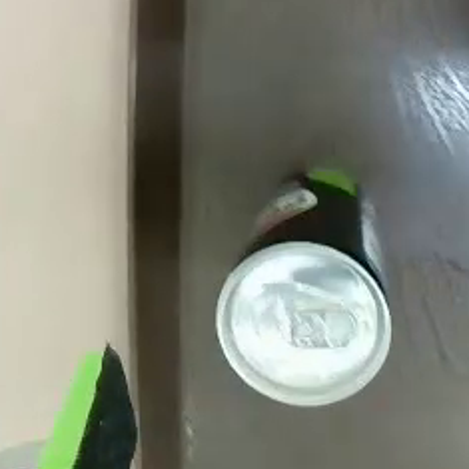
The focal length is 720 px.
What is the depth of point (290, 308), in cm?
21.3
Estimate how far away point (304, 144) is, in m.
0.326
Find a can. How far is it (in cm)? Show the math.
Pixel: (304, 314)
Opposite edges: (218, 303), (382, 276)
Apparent size = sqrt((382 - 218)**2 + (303 - 276)**2) = 166 px
Real size ~ 5.0 cm
Distance from the camera = focal length * real size / apparent size = 720 * 5.0 / 166 = 21.7 cm
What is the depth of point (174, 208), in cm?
33.1
